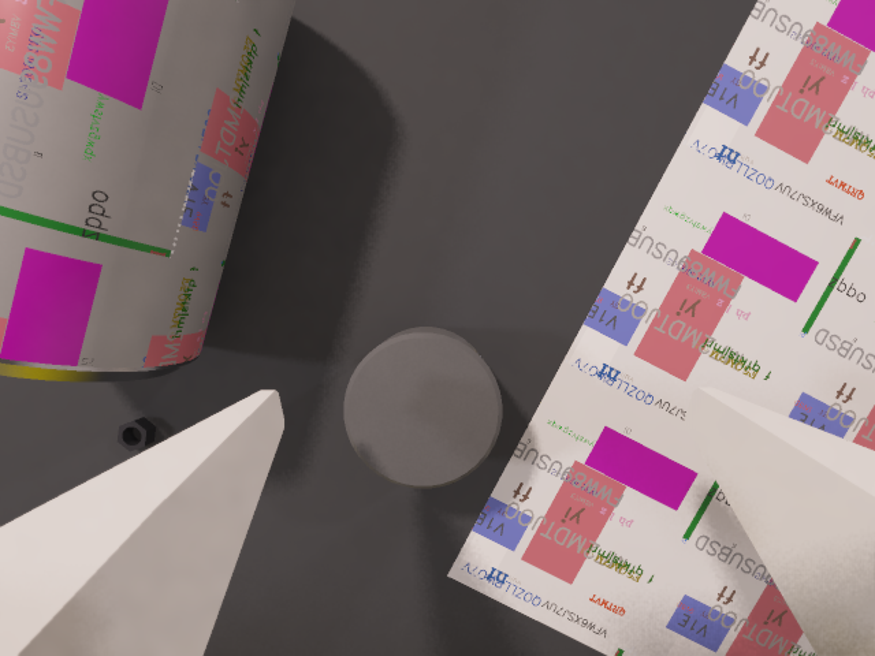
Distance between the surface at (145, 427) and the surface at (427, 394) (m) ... 0.103
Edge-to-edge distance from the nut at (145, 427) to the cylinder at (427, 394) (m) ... 0.074
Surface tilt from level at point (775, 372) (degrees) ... 0
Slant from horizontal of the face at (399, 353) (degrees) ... 0
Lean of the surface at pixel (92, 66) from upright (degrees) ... 56
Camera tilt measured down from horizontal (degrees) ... 86
